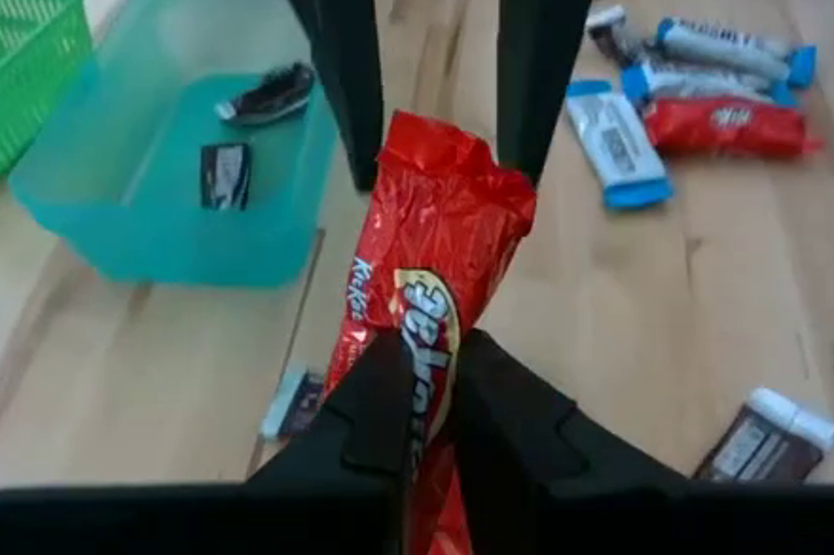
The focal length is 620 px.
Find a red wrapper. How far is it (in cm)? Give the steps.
Pixel: (742, 127)
Opposite edges: (645, 124), (806, 129)
Size in the image = sqrt((806 - 645)**2 + (129 - 124)**2) = 161 px
Actual size ~ 8.1 cm
Distance = focal length * actual size / size in the image = 620 * 8.1 / 161 = 31.2 cm
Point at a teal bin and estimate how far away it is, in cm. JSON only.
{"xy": [107, 177], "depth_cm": 32.5}
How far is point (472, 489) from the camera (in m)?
0.079
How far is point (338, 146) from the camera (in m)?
0.352
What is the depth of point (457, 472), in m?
0.088
